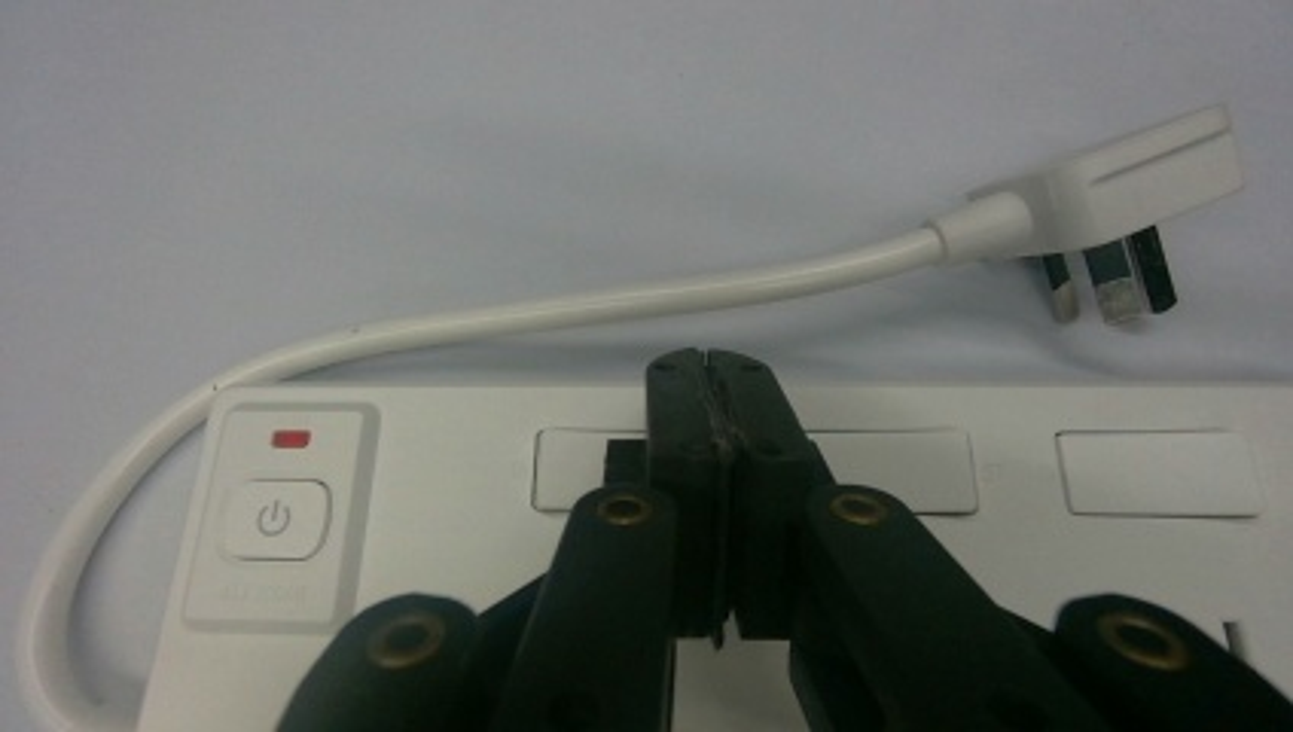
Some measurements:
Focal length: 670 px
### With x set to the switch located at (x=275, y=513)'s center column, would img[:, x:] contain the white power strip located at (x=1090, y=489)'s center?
yes

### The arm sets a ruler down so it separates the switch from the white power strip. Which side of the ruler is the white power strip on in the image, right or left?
right

